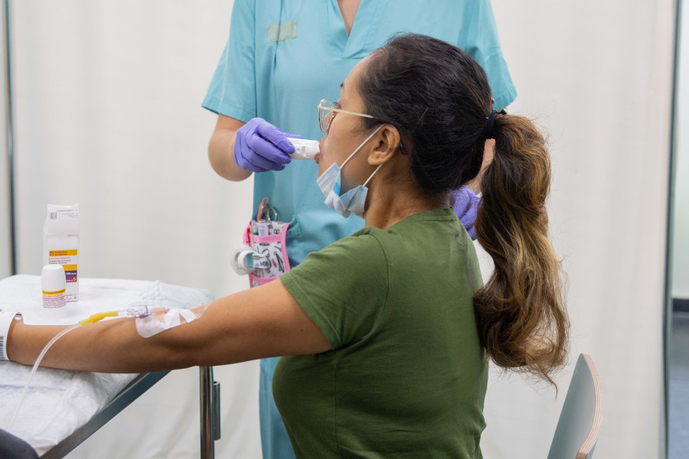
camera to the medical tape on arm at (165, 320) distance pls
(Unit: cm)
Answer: 103.4
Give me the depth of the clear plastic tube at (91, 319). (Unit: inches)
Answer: 43.8
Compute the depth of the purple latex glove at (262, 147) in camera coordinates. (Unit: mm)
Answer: 1347
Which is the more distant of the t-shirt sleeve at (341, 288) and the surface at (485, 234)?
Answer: surface at (485, 234)
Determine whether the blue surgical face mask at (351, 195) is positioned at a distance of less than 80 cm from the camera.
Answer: No
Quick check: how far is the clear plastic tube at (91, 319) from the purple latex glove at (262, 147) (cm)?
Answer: 40.3
